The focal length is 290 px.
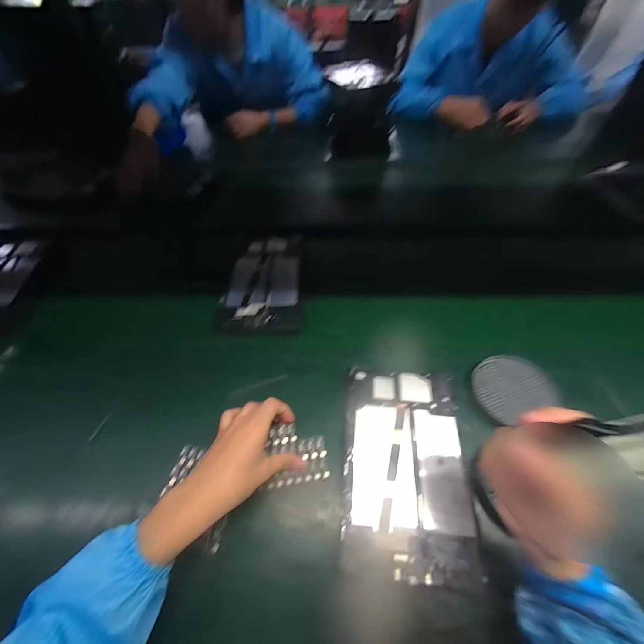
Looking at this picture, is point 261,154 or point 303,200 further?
point 303,200

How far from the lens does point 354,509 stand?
339 mm

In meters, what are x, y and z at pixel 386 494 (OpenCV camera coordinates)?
(0.077, 0.207, 0.346)

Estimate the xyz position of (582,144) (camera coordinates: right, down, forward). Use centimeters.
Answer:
(100.4, -68.5, 111.5)

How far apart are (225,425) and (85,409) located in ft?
1.93

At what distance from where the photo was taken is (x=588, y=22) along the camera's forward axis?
1621 mm

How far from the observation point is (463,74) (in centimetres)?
102.3

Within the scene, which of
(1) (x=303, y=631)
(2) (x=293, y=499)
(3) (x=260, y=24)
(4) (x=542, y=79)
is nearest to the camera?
(1) (x=303, y=631)

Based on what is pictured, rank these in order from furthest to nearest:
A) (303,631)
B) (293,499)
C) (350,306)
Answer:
(350,306)
(293,499)
(303,631)

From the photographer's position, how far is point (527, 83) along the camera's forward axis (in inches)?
41.43

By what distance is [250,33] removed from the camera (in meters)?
0.87

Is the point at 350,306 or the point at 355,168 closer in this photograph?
the point at 350,306

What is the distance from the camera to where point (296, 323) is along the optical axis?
0.51m

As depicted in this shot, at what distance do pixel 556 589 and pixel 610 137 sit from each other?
1.47 m

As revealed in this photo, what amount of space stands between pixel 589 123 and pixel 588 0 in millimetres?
1201

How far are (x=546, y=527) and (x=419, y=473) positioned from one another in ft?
0.48

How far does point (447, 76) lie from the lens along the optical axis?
1038 mm

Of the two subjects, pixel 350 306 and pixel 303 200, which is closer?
pixel 350 306

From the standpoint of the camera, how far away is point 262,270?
58.7 centimetres

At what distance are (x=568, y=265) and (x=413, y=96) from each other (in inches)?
36.15

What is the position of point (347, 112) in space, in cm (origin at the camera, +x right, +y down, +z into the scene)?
(7.5, -60.8, 83.9)

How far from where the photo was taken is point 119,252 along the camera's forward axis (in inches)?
30.12

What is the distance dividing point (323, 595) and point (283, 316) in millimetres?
375
